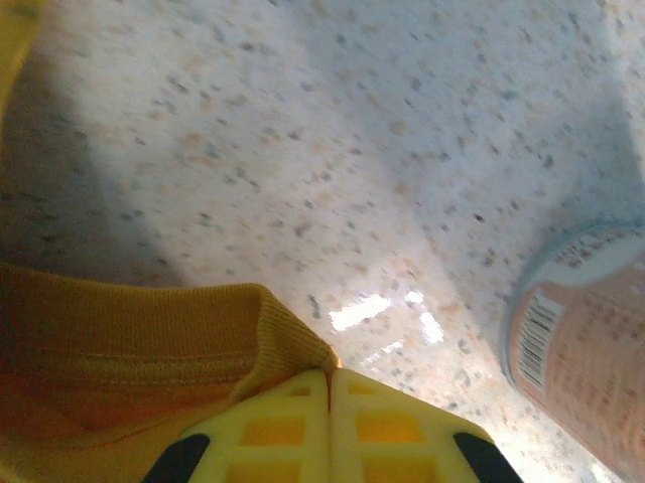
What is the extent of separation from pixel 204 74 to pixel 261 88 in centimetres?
1.4

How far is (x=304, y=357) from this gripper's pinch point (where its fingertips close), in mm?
11

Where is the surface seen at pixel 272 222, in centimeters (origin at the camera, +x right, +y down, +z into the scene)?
(-1.4, -0.6, 10.9)

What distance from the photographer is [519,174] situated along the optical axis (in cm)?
12.2

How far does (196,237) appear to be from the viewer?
0.105 meters

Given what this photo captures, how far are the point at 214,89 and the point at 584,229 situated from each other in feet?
0.408

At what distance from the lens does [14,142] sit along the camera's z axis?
0.091m

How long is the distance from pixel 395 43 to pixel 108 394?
0.120m

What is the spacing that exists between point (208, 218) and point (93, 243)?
29 mm

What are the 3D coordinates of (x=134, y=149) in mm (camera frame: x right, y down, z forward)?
(-47, -24, 97)

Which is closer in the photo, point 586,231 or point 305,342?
point 305,342

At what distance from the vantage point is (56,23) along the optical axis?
0.087m

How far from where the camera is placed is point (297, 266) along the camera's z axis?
0.372ft

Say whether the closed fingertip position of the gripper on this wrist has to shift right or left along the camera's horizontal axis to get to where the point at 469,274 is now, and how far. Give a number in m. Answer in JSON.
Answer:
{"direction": "right", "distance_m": 0.045}

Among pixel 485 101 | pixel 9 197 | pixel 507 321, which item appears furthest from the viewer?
pixel 507 321

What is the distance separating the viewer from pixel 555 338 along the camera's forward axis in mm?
116

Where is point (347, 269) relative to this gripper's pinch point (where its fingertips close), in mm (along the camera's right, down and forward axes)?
(5, -28, 24)

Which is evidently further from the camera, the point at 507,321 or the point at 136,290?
the point at 507,321

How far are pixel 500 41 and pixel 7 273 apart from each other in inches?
5.62

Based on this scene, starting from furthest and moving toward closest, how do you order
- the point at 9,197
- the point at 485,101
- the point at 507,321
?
the point at 507,321
the point at 485,101
the point at 9,197

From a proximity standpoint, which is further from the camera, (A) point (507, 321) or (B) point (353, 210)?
(A) point (507, 321)

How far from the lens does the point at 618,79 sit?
122mm

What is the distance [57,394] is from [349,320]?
8.0 centimetres

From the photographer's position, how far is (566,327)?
0.114m

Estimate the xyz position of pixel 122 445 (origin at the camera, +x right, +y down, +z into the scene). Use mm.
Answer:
(-50, 50, 97)

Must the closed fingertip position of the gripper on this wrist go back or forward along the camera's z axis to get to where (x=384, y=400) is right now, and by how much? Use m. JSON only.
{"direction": "back", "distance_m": 0.019}

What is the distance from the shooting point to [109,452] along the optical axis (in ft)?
0.314
